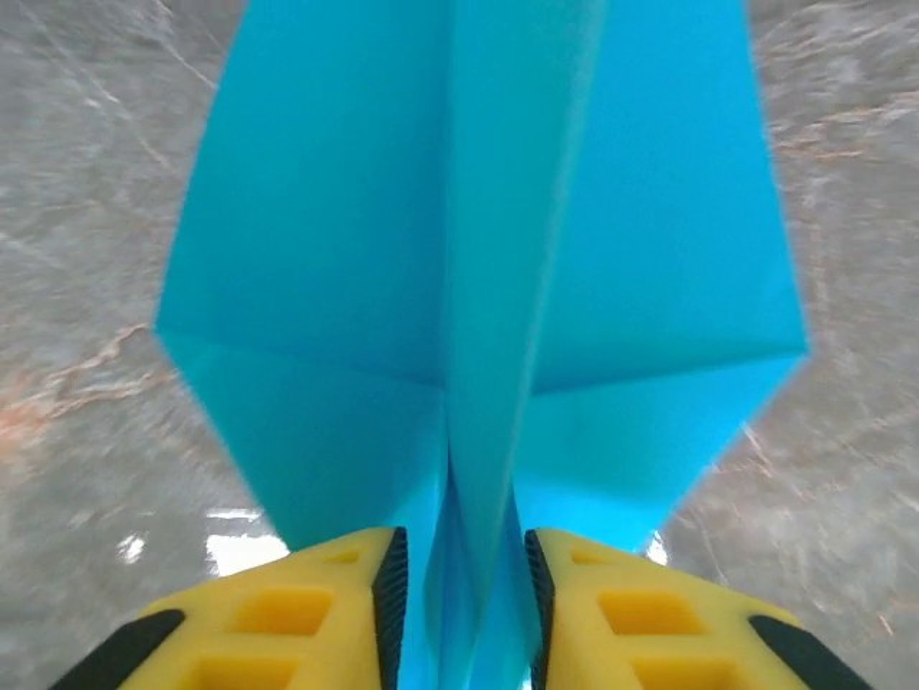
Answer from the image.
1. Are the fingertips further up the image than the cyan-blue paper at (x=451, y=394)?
No.
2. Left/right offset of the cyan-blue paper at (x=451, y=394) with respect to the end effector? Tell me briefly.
0.3 cm left to line up with the cyan-blue paper.
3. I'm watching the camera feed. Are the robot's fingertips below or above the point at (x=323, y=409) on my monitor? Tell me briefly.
In the picture, the robot's fingertips are below the point at (x=323, y=409).
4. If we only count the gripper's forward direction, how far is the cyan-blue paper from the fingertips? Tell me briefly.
2.0 cm or so.
